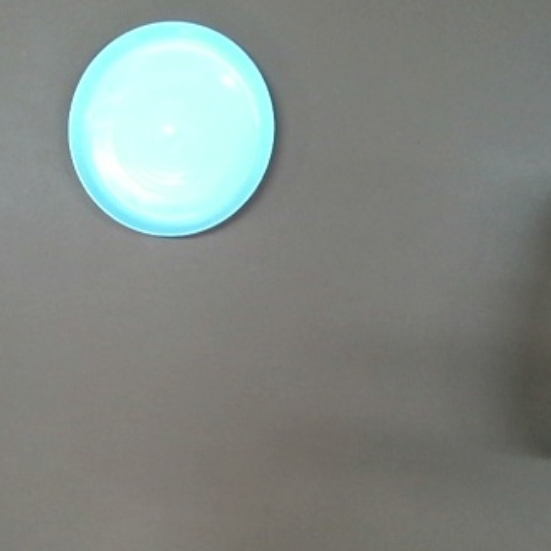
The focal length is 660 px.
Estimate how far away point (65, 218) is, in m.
0.619
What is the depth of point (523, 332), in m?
0.597
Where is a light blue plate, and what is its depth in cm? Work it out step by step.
Position in the image: (171, 122)
Endpoints: (172, 22), (172, 235)
Size in the image = 235 - 22 = 213 px
Actual size ≈ 18.6 cm
Distance = focal length · actual size / size in the image = 660 · 18.6 / 213 = 57.6 cm
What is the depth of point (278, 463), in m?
0.638
